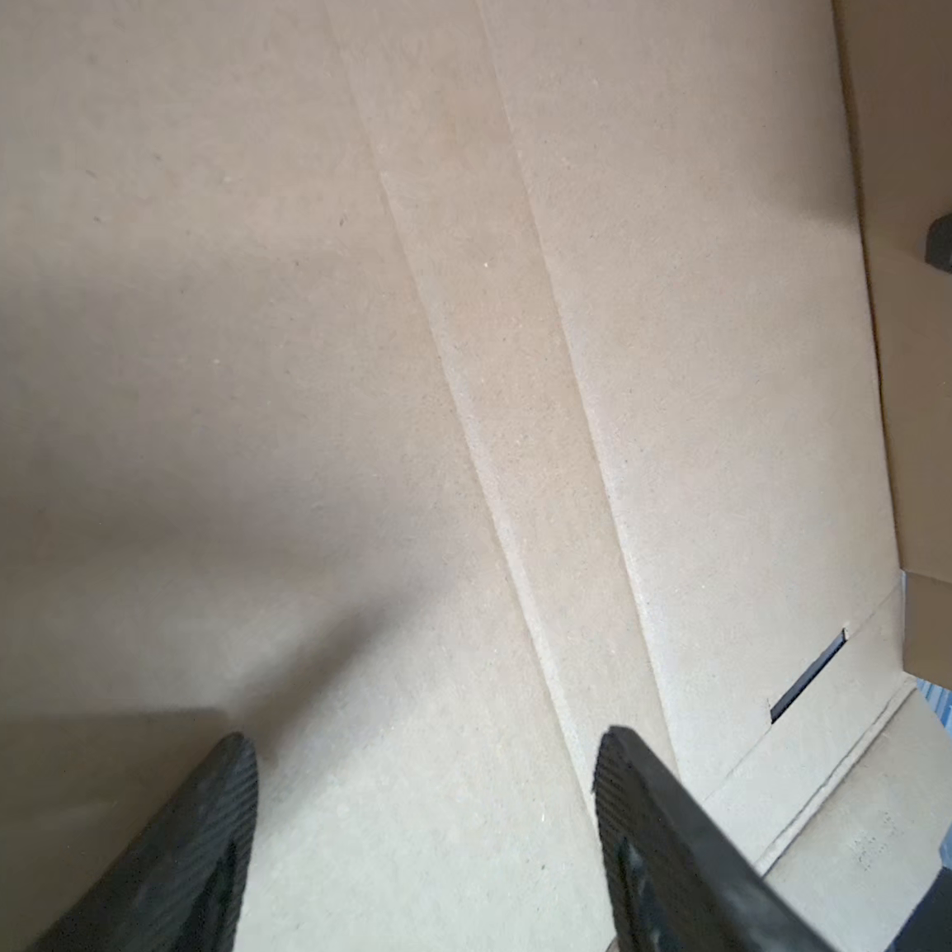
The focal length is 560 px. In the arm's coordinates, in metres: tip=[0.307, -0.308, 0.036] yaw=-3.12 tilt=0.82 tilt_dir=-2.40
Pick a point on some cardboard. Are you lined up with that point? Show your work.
Cardboard: pixel (272, 361)
Where the gripper would land if it went straight down: (351, 727)
Error right in the image ≈ -0.018 m
Error up in the image ≈ 0.066 m
Image right, in the arm's axes = (cos(yaw), sin(yaw)) = (cos(-3.12), sin(-3.12)) = (-1.000, -0.022)
Image up, in the arm's axes = (-sin(yaw), cos(yaw)) = (0.022, -1.000)
Move = error right * image right + error up * image up = -0.018 * (-1.000, -0.022) + 0.066 * (0.022, -1.000) = (0.019, -0.066) m
New position = tip + move = (0.307, -0.308) + (0.019, -0.066) = (0.326, -0.374) m
Distance to move = sqrt(0.019^2 + (-0.066)^2) = 0.069 m
Lined up (within 0.02 m)? 0.069 >= 0.02, so no
